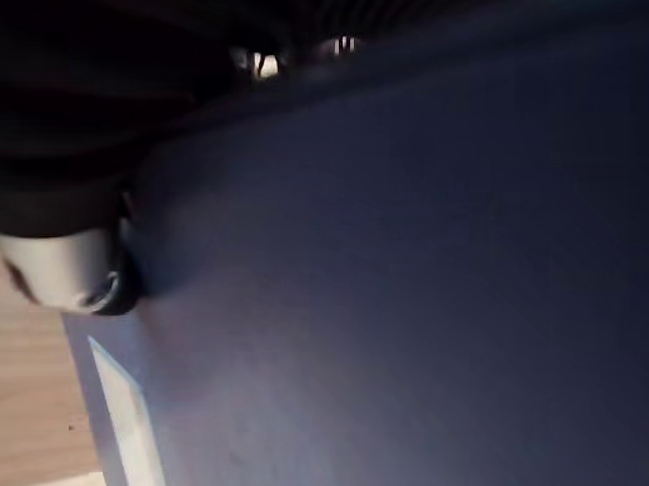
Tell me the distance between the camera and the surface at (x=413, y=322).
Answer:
1.9 in
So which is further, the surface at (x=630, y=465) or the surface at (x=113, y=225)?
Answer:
The surface at (x=113, y=225)
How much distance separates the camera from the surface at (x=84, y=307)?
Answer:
3.5 in
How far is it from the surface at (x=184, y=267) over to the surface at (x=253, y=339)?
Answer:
0.9 in
